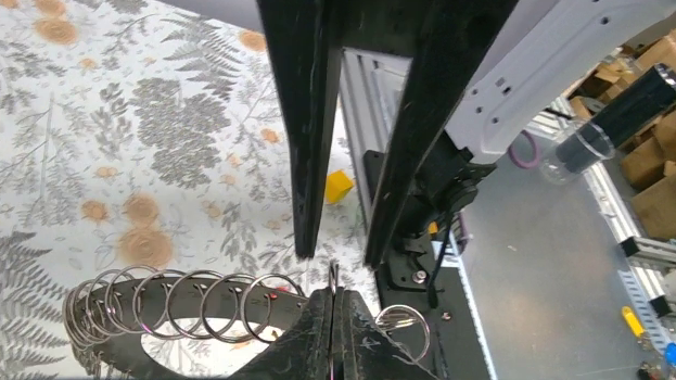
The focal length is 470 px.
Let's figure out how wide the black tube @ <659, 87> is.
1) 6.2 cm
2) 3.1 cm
1
